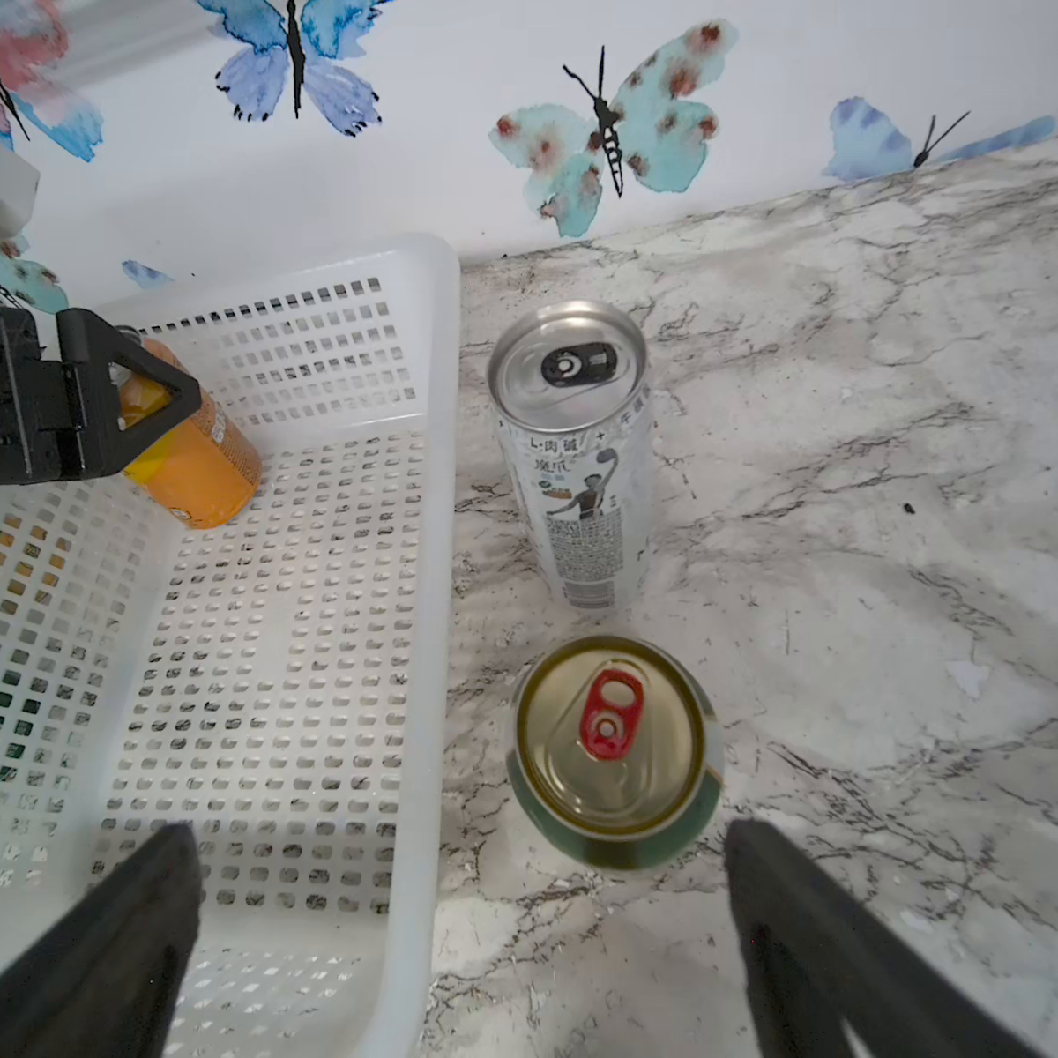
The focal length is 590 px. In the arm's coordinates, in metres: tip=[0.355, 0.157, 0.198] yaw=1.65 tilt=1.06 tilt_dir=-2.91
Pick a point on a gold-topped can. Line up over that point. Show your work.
Gold-topped can: pixel (608, 751)
Where the gripper would land: (565, 910)
Offset right in the image: about 0.026 m
Offset up in the image: about 0.033 m
Image right, in the arm's axes = (cos(yaw), sin(yaw)) = (cos(1.65), sin(1.65)) = (-0.079, 0.997)
Image up, in the arm's axes = (-sin(yaw), cos(yaw)) = (-0.997, -0.079)
Move = offset right * image right + offset up * image up = 0.026 * (-0.079, 0.997) + 0.033 * (-0.997, -0.079) = (-0.035, 0.023) m
Goal = tip + move = (0.355, 0.157) + (-0.035, 0.023) = (0.320, 0.180) m
Length of the move = sqrt((-0.035)^2 + 0.023^2) = 0.042 m
Lined up before the move (within 0.02 m)? 0.042 >= 0.02, so no
